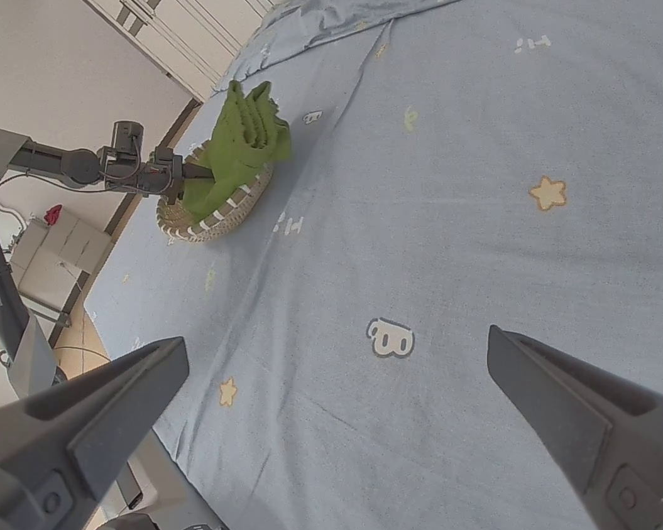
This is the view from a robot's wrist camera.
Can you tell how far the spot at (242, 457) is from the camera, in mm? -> Somewhere near 353 millimetres.
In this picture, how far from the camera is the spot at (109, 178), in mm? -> Somewhere near 445 millimetres.
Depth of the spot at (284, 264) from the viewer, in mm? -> Somewhere near 445 millimetres.
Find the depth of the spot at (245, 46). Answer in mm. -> Its depth is about 1076 millimetres.
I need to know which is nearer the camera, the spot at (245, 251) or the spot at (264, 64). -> the spot at (245, 251)
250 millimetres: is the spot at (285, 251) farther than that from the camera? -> Yes.
